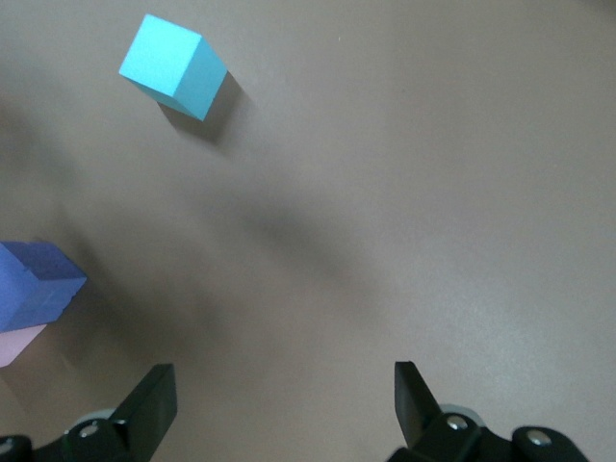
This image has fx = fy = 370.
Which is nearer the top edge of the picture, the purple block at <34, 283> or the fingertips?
the purple block at <34, 283>
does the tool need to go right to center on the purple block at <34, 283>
no
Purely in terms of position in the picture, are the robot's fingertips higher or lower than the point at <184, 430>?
higher
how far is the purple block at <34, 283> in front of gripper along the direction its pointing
16.6 cm
